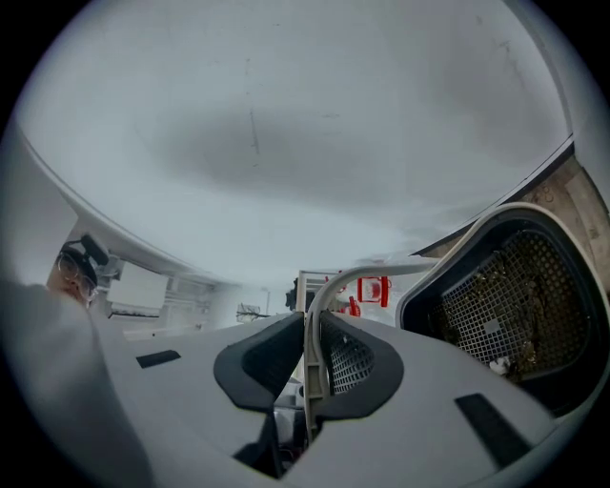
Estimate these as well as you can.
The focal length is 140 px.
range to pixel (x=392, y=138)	21.0 cm
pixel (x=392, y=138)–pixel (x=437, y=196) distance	23.9 cm
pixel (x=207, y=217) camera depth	54.1 cm
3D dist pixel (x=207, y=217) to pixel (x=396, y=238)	82.6 cm
